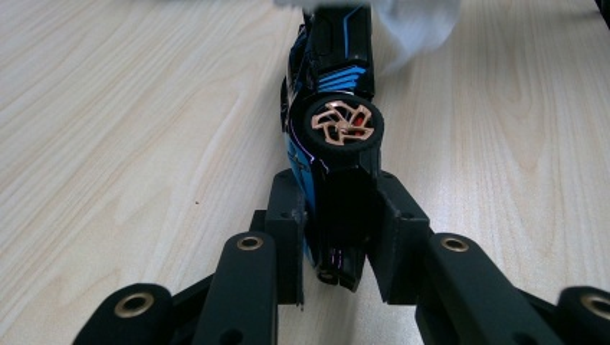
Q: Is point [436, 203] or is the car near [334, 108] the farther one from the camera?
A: point [436, 203]
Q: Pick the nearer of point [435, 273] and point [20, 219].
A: point [435, 273]
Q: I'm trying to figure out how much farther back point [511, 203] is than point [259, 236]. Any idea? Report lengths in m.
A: 0.069
